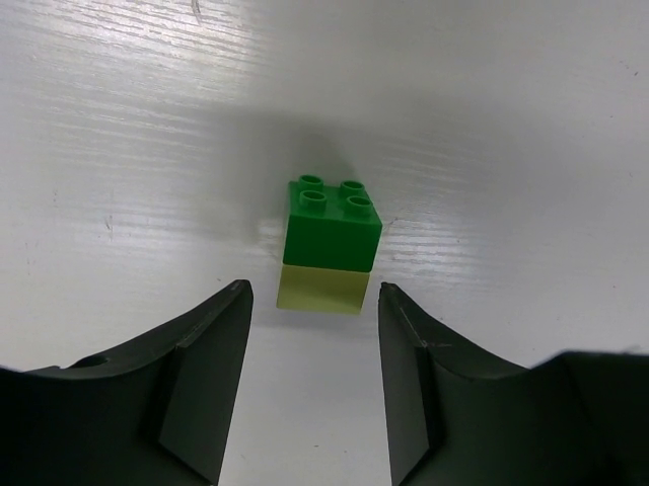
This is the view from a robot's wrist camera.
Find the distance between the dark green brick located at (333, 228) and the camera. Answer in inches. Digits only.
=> 5
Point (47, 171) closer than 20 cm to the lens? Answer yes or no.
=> Yes.
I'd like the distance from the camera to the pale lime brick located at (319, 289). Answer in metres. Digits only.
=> 0.14
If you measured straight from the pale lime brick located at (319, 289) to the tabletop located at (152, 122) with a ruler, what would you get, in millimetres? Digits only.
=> 83
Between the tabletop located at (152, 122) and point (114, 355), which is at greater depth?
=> tabletop located at (152, 122)
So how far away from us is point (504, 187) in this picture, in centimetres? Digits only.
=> 16
